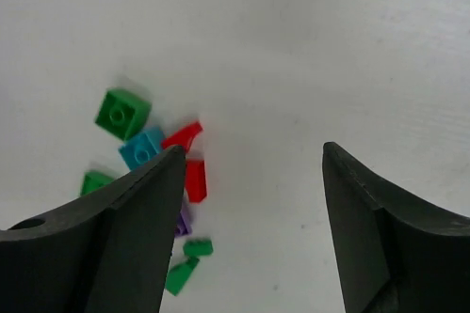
With the green brick near x=123, y=114 as the reference, the red lego near x=194, y=166 lies to the right in the picture.
Vertical direction in the photo, the green brick near x=123, y=114 to the red lego near x=194, y=166: down.
